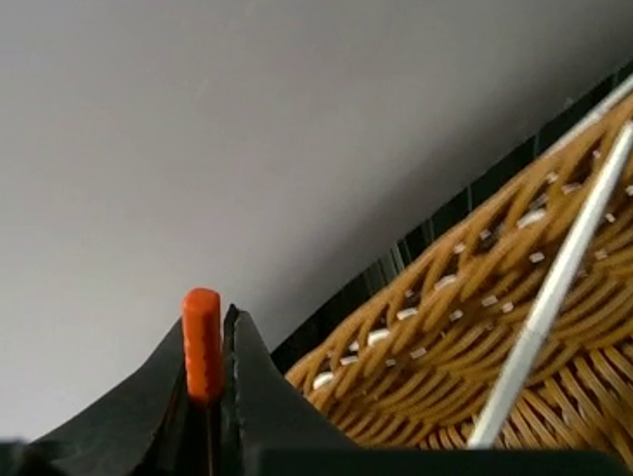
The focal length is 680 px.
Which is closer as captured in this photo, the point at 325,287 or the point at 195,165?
the point at 195,165

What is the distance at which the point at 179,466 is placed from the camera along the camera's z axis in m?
0.092

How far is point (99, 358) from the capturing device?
334 millimetres

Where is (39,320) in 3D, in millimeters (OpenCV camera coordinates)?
(-124, 37, 292)

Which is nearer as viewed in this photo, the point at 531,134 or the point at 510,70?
the point at 510,70

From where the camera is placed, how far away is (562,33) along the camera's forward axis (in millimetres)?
217

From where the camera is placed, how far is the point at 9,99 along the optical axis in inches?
7.48

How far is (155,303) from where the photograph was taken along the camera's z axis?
30.0 centimetres

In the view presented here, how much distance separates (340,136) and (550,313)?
4.08 inches

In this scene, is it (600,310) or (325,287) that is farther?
(325,287)

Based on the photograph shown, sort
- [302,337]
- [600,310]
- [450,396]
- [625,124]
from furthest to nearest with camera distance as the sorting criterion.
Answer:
[302,337]
[450,396]
[600,310]
[625,124]

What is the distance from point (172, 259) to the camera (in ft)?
0.896

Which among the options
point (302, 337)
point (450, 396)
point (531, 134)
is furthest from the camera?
point (302, 337)

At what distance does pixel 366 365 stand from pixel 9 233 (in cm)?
13.6

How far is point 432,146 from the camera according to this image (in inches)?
9.86

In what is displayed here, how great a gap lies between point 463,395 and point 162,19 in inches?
5.58

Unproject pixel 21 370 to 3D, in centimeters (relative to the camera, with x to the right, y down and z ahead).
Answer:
(-14.8, 6.7, 32.7)

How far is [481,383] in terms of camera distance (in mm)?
208

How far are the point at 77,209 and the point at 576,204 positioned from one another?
0.163 m

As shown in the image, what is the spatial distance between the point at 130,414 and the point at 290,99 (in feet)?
0.480

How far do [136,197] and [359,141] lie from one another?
81 millimetres

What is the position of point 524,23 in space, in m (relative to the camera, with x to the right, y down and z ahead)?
(0.062, -0.064, 0.210)

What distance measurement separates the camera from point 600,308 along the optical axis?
0.599 feet
